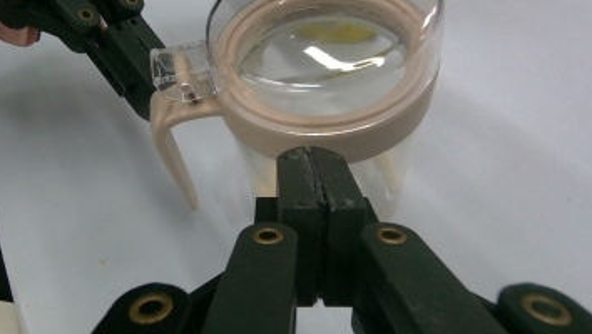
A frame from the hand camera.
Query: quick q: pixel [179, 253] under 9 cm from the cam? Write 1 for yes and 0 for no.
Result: 0
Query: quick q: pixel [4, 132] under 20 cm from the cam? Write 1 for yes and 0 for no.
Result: 0
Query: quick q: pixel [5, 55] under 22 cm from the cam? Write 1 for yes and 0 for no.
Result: 0
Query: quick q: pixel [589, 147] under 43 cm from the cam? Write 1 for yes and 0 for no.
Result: 1
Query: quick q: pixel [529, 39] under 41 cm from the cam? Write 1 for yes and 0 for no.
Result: 1
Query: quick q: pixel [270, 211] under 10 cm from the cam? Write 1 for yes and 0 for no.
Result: 1
